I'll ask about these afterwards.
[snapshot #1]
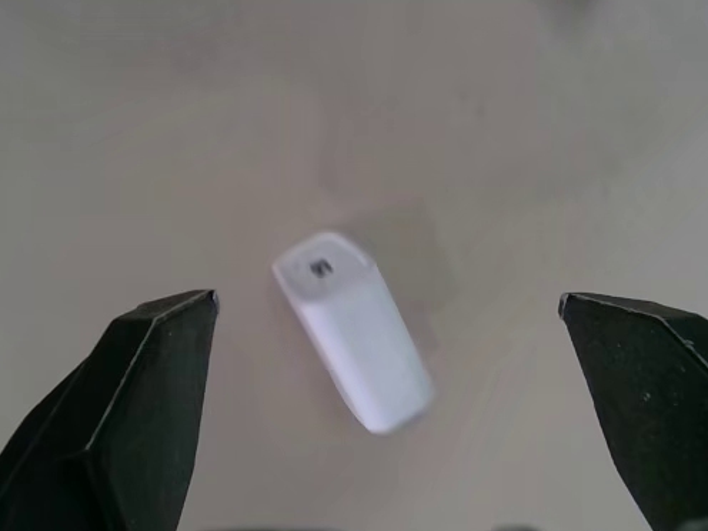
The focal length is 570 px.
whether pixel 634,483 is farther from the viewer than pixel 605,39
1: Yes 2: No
2: No
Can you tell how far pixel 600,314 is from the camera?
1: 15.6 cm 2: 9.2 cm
2: 9.2 cm
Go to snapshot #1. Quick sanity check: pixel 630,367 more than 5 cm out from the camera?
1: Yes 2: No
1: Yes
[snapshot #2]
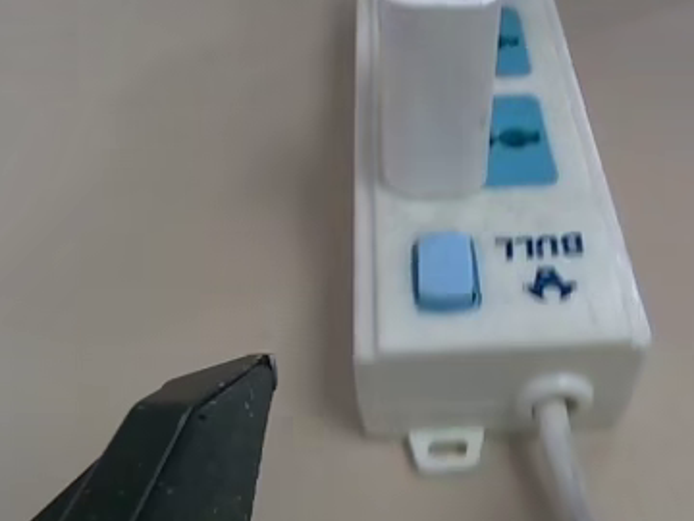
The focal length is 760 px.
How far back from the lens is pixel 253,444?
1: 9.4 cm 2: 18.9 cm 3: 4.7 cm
1: 9.4 cm
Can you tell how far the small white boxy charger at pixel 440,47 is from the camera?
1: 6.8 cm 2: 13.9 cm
2: 13.9 cm
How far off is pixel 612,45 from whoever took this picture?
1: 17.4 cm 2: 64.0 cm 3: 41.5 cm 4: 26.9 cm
4: 26.9 cm
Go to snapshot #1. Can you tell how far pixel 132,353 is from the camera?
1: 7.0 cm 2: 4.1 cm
1: 7.0 cm
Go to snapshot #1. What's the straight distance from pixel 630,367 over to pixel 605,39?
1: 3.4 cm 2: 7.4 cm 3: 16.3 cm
3: 16.3 cm
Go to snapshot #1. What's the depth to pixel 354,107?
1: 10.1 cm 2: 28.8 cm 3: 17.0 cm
3: 17.0 cm
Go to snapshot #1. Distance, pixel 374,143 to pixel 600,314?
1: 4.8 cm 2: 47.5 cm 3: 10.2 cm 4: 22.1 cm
3: 10.2 cm
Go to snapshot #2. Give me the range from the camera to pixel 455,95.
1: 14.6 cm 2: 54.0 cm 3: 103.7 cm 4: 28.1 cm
1: 14.6 cm
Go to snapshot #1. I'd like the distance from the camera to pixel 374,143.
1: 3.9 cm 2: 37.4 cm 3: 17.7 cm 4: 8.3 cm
3: 17.7 cm
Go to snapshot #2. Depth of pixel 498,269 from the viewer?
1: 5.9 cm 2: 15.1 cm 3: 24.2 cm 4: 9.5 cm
2: 15.1 cm
